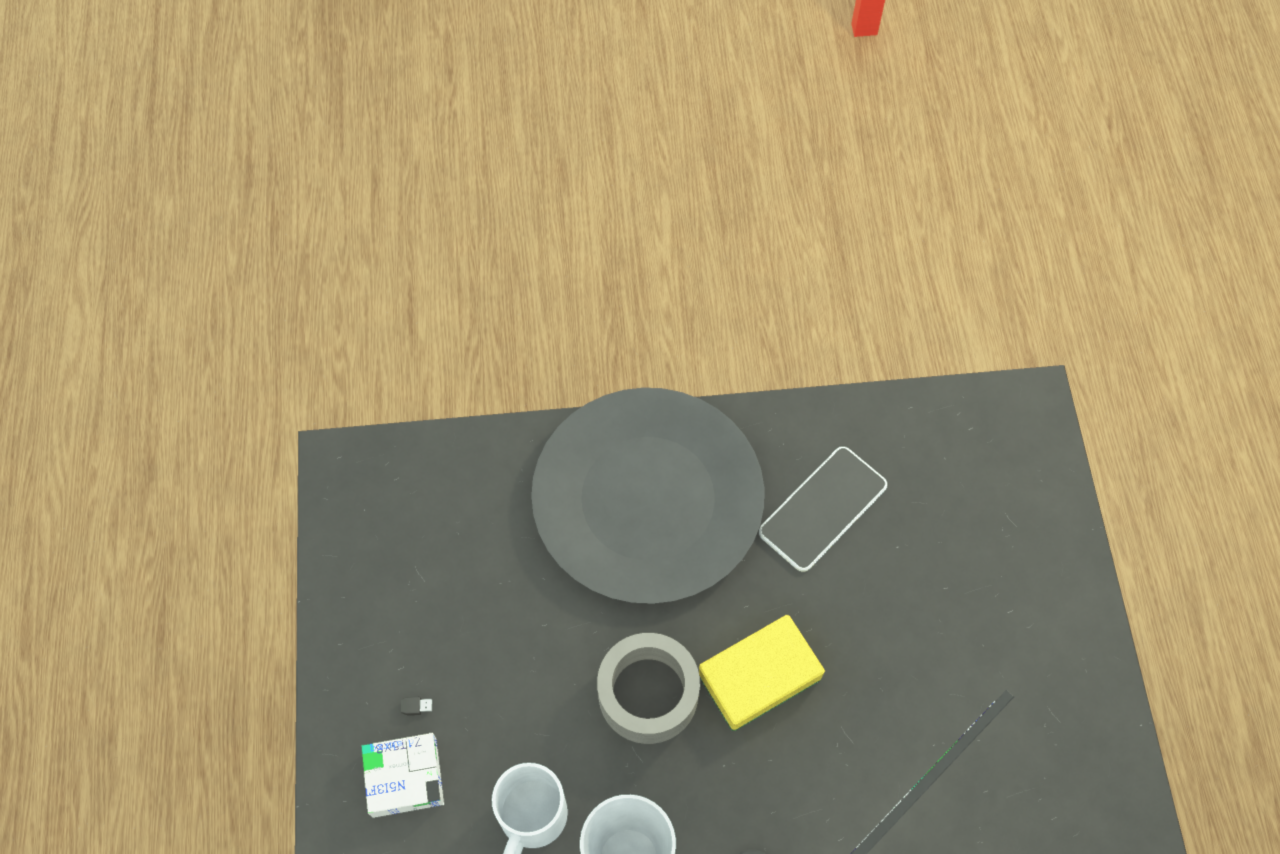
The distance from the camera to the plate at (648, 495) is 1.6 m.
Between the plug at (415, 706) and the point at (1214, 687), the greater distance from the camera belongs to the point at (1214, 687).
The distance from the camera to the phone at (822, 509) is 1.6 m.
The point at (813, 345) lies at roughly 2.6 m from the camera.
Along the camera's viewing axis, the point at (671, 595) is 1.5 m out.
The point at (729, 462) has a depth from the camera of 1.6 m.
